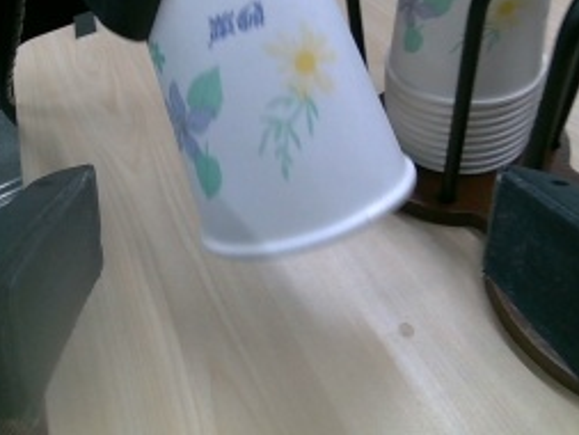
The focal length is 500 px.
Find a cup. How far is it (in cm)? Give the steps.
Position in the image: (298, 165)
Opposite edges: (174, 127), (356, 52)
Span in the image = √((356 - 174)² + (127 - 52)²) = 197 px
Actual span ≈ 5.5 cm
Distance from the camera = focal length · actual span / span in the image = 500 · 5.5 / 197 = 14.0 cm
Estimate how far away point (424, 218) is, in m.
0.242
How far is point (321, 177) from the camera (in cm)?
13.3
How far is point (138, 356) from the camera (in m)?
0.219
